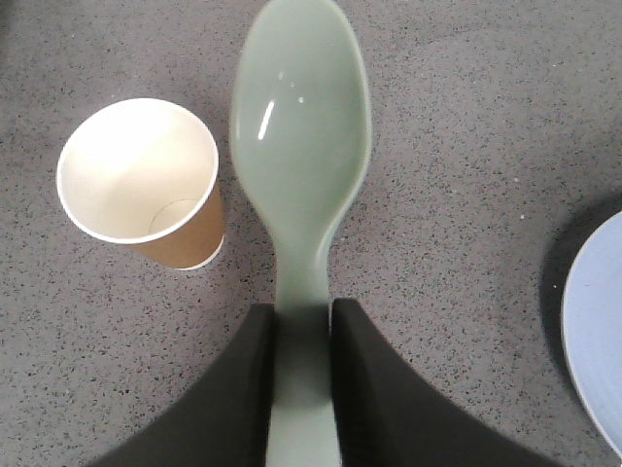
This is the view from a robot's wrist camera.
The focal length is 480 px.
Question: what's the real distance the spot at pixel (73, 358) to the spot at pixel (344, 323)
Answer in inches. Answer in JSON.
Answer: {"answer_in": 12.7}

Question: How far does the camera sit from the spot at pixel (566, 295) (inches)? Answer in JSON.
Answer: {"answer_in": 13.6}

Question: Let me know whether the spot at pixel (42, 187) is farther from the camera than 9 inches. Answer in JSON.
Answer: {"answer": true}

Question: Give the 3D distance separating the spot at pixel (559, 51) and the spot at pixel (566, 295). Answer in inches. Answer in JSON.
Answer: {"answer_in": 9.8}

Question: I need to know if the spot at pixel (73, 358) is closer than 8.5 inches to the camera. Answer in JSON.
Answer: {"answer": false}

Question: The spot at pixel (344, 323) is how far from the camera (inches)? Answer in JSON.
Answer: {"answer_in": 4.0}

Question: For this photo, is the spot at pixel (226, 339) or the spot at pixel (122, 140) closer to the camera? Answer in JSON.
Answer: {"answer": "spot at pixel (122, 140)"}

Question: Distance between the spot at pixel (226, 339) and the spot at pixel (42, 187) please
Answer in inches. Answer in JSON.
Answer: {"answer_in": 8.0}

